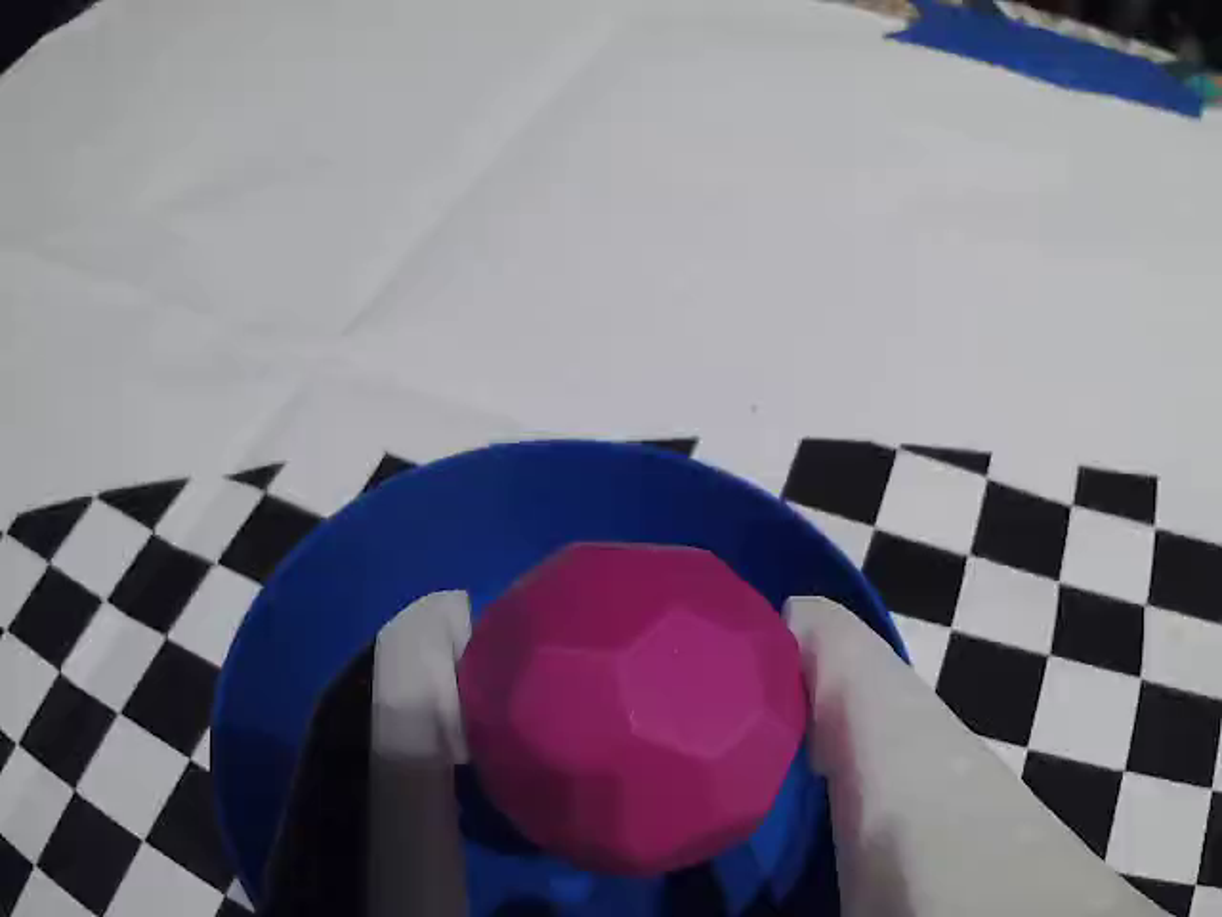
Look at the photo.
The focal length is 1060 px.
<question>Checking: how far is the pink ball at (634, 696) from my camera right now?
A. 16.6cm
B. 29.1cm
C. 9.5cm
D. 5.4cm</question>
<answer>C.</answer>
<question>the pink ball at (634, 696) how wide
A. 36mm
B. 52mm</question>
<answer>A.</answer>
